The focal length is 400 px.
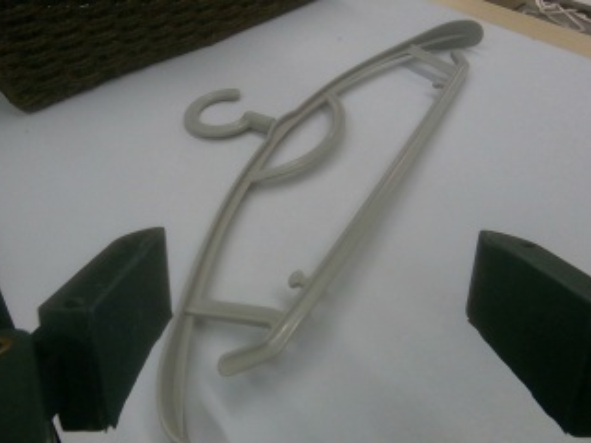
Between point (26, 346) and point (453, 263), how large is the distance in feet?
0.740

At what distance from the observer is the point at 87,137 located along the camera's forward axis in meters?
0.320

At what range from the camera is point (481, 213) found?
0.264 meters

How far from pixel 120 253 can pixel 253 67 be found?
1.106ft

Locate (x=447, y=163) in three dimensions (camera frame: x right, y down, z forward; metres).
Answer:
(0.110, -0.042, 0.295)

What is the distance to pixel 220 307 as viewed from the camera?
0.213m

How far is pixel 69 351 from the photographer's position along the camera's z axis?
6.5 cm

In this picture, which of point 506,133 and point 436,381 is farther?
point 506,133

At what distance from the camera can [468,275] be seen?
23.5 centimetres

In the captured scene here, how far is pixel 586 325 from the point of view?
70 mm

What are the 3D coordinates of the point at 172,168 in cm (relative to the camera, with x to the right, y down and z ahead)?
(-9.1, -3.9, 29.6)

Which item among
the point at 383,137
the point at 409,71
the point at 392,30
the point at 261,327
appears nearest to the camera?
the point at 261,327

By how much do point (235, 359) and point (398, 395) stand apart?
0.080 m

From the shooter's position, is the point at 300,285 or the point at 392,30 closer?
the point at 300,285

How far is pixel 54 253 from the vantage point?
248mm

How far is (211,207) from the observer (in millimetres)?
271

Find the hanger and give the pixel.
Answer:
(353, 216)

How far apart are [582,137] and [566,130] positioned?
1.2cm
